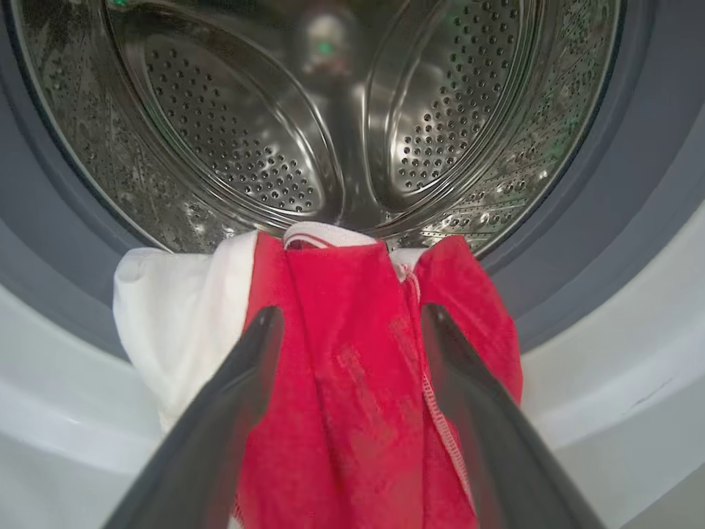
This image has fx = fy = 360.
<question>How far back from the lens is the red fabric located at (351, 397)?</question>
<answer>17.6 cm</answer>
<question>How much distance separates the camera from the grey gasket located at (579, 242)?</question>
<answer>17.0 cm</answer>
<question>Of the spot at (322, 99) and the spot at (47, 311), which is a longer way from the camera?</question>
<answer>The spot at (322, 99)</answer>
<question>Estimate how far from the lens the steel drum located at (322, 110) is.</question>
<answer>41.9 cm</answer>
<question>Tell me how far into the scene the spot at (107, 283) sits, measured from the camera.</question>
<answer>17.3 cm</answer>
<question>How far back from the lens is the spot at (617, 267)?</question>
<answer>15.2 cm</answer>
<question>In this picture, how far from the camera is the spot at (617, 430)?</question>
<answer>20.2 cm</answer>
